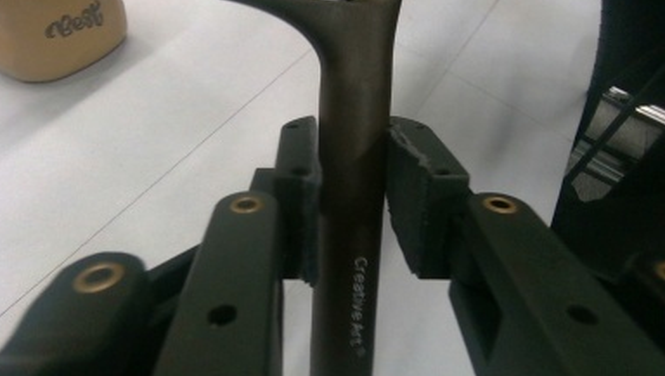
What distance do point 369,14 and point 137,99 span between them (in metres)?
0.187

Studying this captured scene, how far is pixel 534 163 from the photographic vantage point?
261 millimetres

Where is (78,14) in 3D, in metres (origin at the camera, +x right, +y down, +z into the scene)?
(-0.139, -0.095, 0.202)

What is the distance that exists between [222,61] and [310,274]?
21.6 cm

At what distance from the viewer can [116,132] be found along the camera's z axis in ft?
0.694

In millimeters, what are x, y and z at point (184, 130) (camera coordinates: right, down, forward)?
(-88, -34, 221)

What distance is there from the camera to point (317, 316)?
93 mm

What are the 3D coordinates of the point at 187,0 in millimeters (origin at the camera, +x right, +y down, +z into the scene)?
(-110, -142, 282)

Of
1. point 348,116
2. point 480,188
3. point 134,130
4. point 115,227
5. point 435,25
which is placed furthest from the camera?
point 435,25

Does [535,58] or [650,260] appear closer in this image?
[650,260]

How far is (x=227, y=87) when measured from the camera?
0.244 m

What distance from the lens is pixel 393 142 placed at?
0.089 m

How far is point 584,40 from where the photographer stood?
0.362 m

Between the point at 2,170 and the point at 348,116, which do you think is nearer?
the point at 348,116

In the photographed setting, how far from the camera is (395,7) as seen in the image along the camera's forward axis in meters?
0.095

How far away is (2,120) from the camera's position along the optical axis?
0.202 meters

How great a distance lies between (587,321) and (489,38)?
1.107 ft

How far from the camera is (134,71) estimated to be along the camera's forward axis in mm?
236

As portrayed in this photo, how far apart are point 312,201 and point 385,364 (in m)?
0.130

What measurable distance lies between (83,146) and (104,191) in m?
0.033

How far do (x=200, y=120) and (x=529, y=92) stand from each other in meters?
0.253

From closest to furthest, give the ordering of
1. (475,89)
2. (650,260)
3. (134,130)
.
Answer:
(650,260) → (134,130) → (475,89)

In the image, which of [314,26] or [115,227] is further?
[115,227]
